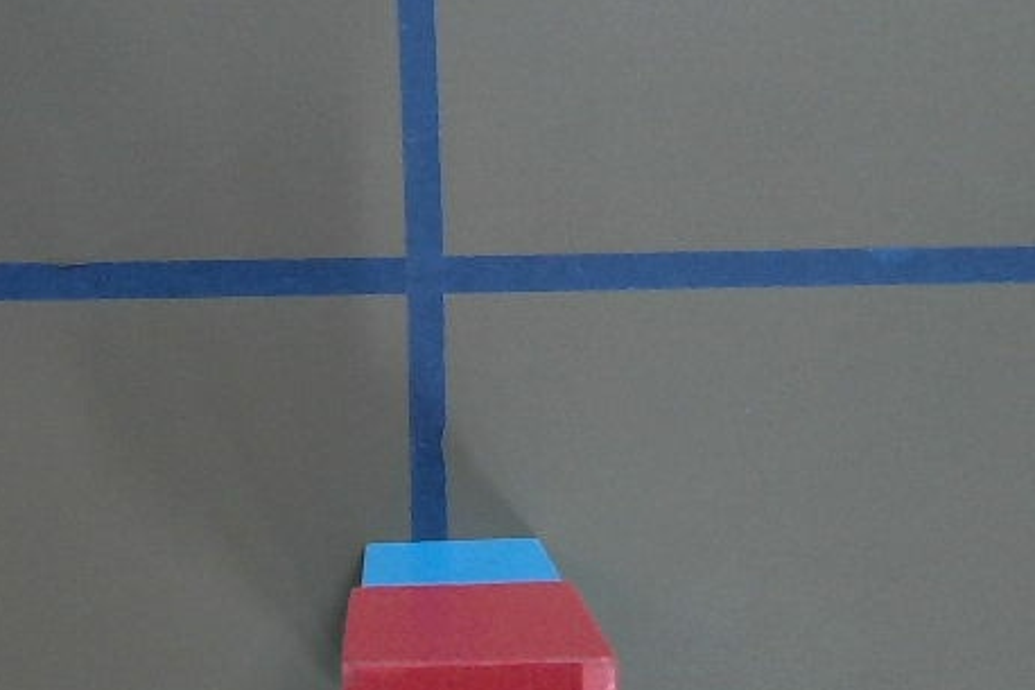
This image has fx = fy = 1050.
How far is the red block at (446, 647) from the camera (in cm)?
20.4
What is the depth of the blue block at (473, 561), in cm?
26.7
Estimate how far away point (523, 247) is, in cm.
28.2
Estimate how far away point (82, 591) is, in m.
0.29
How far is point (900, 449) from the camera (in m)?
0.29
